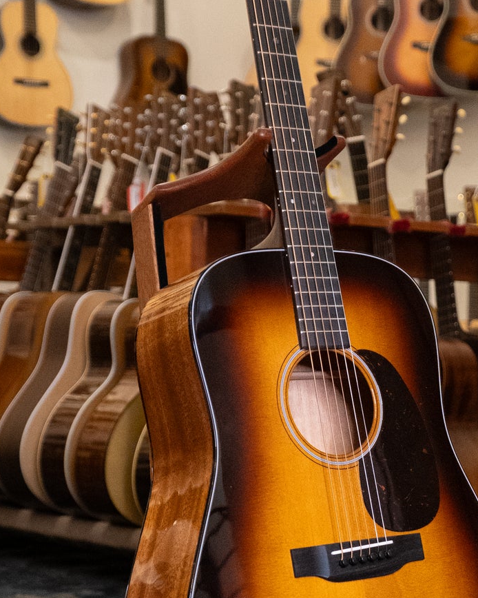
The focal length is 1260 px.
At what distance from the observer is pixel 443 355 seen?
258 centimetres

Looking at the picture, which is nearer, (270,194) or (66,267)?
(270,194)

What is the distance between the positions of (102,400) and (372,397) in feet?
5.55

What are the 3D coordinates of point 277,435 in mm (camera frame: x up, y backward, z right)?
(-144, -1329, 40)

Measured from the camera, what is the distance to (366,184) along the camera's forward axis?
301 centimetres

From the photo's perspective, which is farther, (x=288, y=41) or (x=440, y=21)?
(x=440, y=21)

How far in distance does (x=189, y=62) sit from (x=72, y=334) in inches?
125

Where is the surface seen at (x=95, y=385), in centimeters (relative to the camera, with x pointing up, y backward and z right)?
(-21, -313, -35)

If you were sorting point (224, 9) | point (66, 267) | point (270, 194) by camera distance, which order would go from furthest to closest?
point (224, 9) > point (66, 267) > point (270, 194)

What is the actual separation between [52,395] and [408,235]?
0.98m

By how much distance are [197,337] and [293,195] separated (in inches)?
8.9

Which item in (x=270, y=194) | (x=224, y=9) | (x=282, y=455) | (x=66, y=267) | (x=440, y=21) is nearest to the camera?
(x=282, y=455)

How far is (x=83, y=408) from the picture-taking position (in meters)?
3.04

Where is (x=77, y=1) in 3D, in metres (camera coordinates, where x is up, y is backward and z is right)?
(1.33, -5.71, -0.72)

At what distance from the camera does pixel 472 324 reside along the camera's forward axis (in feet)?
13.0

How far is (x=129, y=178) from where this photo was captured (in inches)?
137

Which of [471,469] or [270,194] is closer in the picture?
[270,194]

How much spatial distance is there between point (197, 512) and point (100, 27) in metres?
4.96

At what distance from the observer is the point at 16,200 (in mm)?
4665

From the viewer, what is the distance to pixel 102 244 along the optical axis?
339 cm

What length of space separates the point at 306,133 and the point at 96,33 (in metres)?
4.65

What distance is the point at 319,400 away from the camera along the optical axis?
1374mm

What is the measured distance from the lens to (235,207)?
7.92 feet
